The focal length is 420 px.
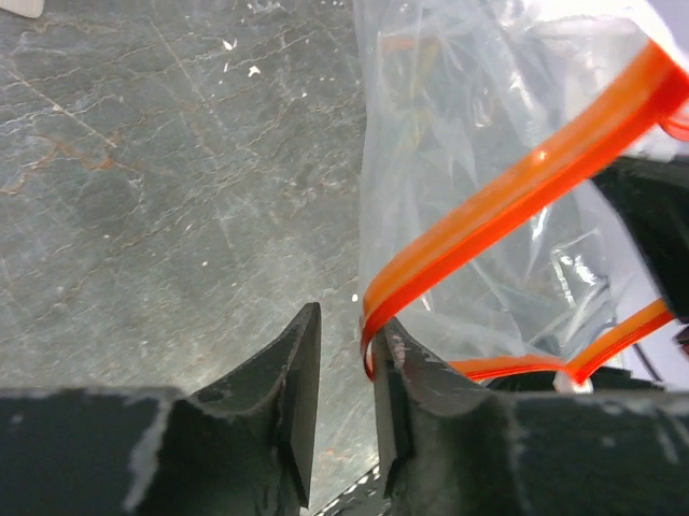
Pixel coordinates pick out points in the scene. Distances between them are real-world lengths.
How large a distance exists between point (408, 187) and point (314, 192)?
108mm

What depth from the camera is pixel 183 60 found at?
29.1 centimetres

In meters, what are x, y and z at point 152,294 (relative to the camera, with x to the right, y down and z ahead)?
(-0.128, 0.024, 0.270)

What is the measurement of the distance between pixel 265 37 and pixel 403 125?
0.152 meters

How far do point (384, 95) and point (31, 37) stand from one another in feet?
0.897

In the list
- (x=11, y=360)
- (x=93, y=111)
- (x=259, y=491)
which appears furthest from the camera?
(x=93, y=111)

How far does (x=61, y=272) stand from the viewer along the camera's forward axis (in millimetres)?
241

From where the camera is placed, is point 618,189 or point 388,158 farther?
point 388,158

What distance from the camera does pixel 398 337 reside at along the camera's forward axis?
0.115m

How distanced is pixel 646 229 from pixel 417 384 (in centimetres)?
15.9

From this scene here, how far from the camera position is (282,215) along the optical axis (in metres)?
0.332

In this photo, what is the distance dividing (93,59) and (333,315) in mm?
245

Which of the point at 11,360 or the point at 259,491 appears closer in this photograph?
the point at 259,491

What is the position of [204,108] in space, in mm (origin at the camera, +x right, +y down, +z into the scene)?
(-105, -107, 298)

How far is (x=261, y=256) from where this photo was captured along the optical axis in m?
0.319

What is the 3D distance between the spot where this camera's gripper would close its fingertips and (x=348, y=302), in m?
0.218

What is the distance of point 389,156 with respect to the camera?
0.403 meters

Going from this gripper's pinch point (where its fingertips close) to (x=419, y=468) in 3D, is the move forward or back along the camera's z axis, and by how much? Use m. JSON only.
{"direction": "back", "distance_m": 0.077}

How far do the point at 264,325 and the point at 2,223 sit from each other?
6.64 inches

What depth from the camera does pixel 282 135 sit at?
0.336 metres

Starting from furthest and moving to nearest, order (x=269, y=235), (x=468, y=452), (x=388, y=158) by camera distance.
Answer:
(x=388, y=158)
(x=269, y=235)
(x=468, y=452)

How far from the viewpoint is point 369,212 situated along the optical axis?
0.387 m

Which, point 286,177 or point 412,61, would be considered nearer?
point 286,177

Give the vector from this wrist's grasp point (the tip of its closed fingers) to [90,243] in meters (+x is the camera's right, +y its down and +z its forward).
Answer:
(-0.154, -0.028, 0.101)

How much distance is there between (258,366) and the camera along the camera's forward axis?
0.093 metres

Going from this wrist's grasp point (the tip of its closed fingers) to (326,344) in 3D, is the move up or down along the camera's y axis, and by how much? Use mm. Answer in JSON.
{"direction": "down", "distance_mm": 53}

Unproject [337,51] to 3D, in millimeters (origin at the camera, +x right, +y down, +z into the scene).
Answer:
(-12, -186, 377)
